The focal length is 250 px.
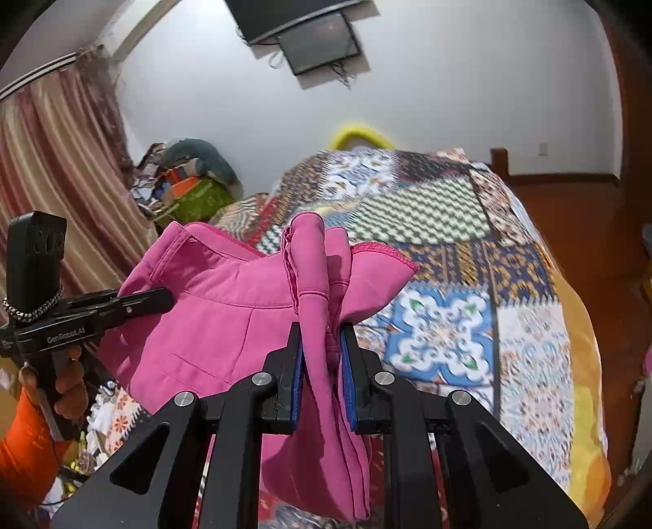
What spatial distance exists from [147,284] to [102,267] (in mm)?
1648

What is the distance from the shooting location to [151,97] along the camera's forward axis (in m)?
1.278

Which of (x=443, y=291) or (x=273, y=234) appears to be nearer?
(x=443, y=291)

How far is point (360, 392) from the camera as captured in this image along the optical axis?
0.072 metres

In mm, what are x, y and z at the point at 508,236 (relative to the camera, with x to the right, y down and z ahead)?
(313, -55, 327)

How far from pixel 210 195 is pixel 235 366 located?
171.3cm

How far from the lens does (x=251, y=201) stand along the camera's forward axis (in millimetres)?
1112

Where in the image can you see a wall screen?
[314, 41]

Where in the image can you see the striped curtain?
(53, 175)

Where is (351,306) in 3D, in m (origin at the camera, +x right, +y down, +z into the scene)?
(0.015, 0.017, 0.114)

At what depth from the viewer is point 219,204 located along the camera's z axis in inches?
65.49

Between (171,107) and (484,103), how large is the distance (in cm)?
208.7

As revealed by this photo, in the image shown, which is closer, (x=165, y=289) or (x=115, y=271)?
(x=165, y=289)

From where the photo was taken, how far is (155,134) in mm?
1516

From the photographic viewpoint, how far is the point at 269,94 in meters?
1.233

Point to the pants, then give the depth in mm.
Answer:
(220, 309), 158 mm

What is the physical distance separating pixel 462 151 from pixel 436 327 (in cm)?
72.5

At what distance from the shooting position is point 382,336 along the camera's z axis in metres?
0.293

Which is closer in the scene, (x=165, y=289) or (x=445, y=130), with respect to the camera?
(x=165, y=289)

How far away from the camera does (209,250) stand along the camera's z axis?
0.189 meters
